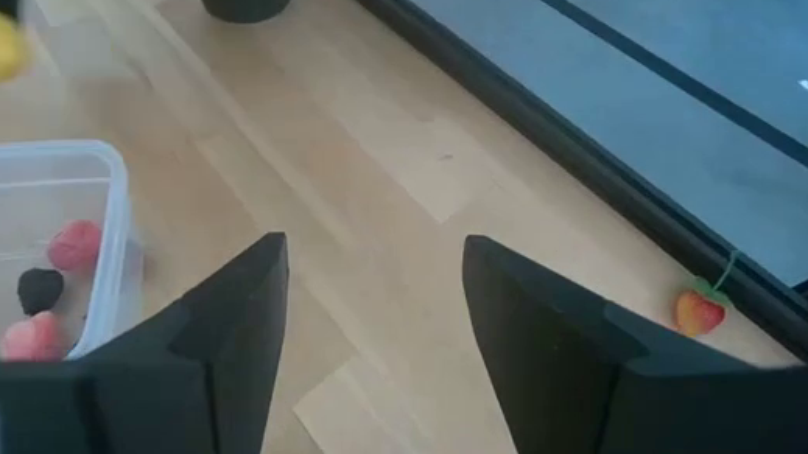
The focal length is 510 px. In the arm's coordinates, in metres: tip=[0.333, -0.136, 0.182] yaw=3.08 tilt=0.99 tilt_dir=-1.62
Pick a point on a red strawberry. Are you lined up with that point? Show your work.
Red strawberry: at (699, 307)
Where the gripper would land if lowered vertically: (364, 429)
Error right in the image ≈ 0.196 m
Error up in the image ≈ 0.063 m
Image right, in the arm's axes = (cos(yaw), sin(yaw)) = (cos(3.08), sin(3.08)) = (-0.998, 0.062)
Image up, in the arm's axes = (-sin(yaw), cos(yaw)) = (-0.062, -0.998)
Move = error right · image right + error up · image up = 0.196 · (-0.998, 0.062) + 0.063 · (-0.062, -0.998) = (-0.200, -0.051) m
New position = tip + move = (0.333, -0.136) + (-0.200, -0.051) = (0.133, -0.187) m
Length of the move = √((-0.200)² + (-0.051)²) = 0.206 m
Lined up (within 0.02 m)? 0.206 ≥ 0.02, so no
